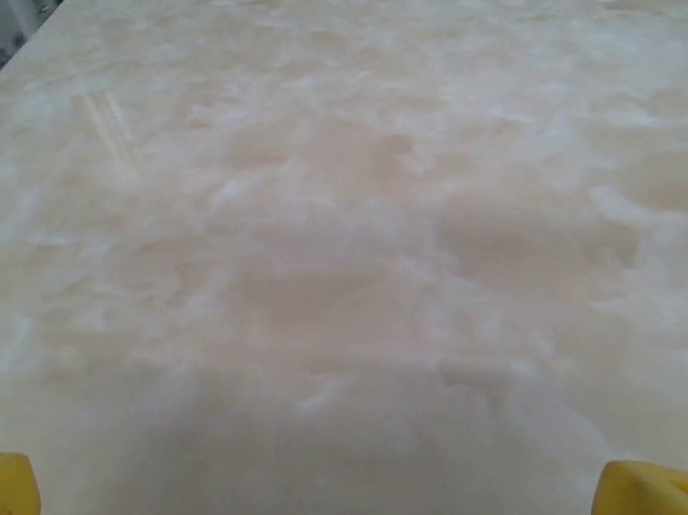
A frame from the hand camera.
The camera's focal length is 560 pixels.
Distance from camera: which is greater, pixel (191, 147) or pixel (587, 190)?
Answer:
pixel (191, 147)
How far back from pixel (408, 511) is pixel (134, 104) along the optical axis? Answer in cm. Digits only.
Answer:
13.7
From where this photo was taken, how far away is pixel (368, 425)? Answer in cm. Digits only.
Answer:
16.8
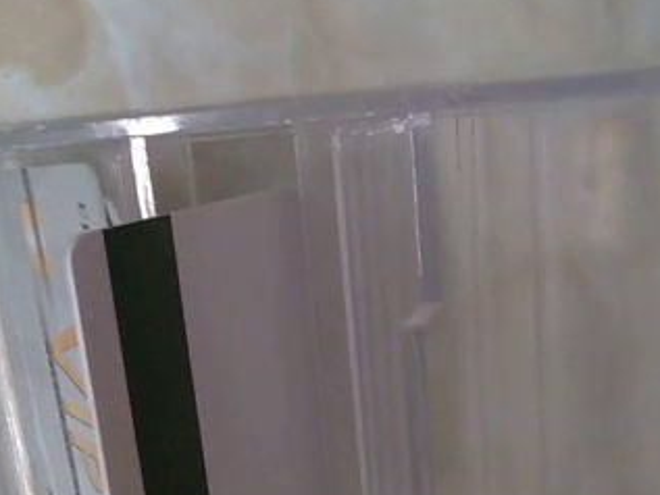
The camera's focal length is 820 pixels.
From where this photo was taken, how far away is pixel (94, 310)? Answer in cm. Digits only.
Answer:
9.0
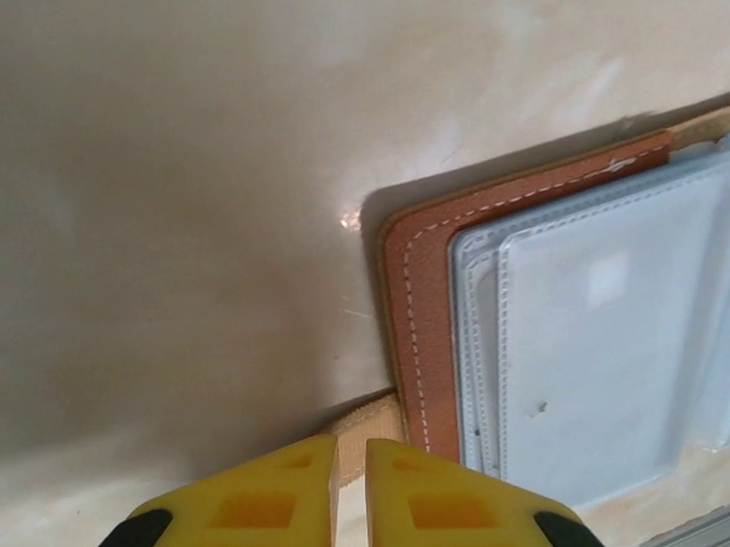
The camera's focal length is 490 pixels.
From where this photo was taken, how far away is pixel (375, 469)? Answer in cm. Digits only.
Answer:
7.6
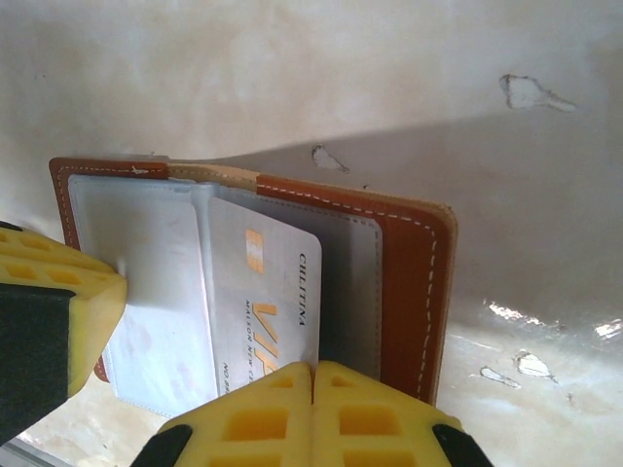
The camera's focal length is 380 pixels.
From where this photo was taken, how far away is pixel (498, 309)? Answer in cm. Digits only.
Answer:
10.5
